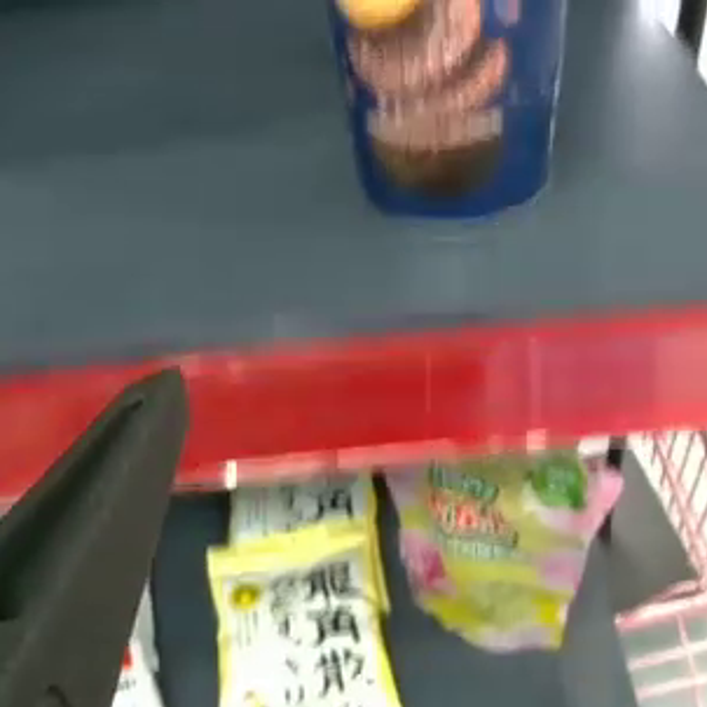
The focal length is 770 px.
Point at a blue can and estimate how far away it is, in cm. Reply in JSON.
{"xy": [448, 94], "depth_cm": 21.4}
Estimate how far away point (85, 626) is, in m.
0.09
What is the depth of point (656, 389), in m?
0.23
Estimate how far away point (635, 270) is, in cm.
22.5
